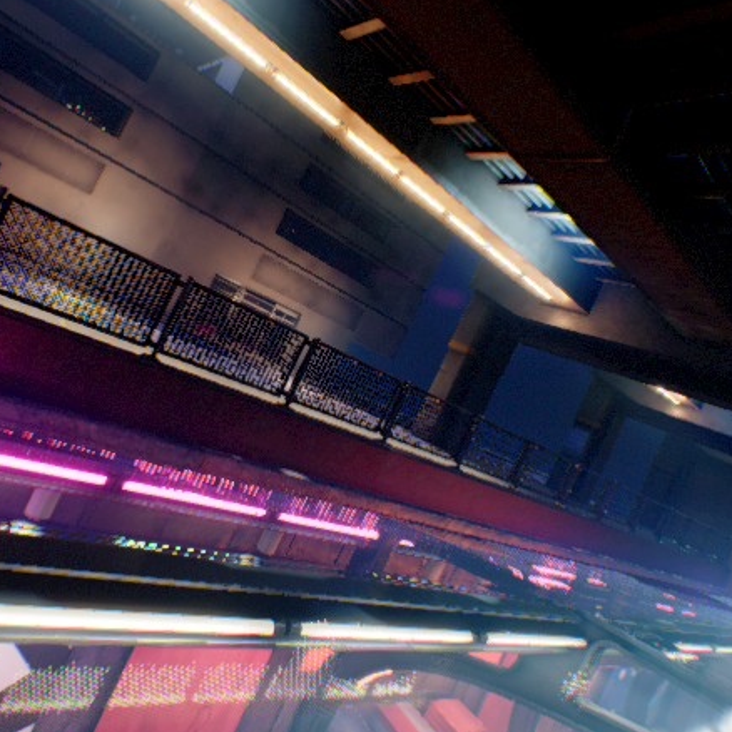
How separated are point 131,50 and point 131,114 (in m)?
3.13

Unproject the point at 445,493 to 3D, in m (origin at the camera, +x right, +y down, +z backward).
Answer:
(1.58, 2.61, -11.72)

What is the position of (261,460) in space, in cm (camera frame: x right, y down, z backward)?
(-169, 146, -850)

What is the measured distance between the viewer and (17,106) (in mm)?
20490

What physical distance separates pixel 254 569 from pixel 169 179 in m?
25.8

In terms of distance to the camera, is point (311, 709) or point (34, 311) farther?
point (34, 311)

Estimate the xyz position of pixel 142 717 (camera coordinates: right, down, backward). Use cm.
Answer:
(-346, 535, -841)

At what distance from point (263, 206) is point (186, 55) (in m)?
35.2

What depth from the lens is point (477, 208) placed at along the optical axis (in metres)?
16.5

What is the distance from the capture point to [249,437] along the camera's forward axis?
823 cm

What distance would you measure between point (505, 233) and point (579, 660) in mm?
13409

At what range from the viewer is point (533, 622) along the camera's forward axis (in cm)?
652

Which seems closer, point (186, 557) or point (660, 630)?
point (186, 557)

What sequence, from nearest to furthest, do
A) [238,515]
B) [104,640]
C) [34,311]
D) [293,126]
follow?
[104,640] < [238,515] < [34,311] < [293,126]

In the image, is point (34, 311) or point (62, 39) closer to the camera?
point (34, 311)

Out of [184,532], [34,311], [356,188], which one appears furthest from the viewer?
[356,188]

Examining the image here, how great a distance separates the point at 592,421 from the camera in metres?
35.6

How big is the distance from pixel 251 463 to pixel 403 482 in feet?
12.0

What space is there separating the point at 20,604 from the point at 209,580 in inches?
40.8

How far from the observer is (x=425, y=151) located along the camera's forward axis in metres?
14.6

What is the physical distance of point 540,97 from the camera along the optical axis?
30.4 ft

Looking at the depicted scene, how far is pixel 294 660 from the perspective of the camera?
33.0ft

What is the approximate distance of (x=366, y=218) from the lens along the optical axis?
34.6 meters
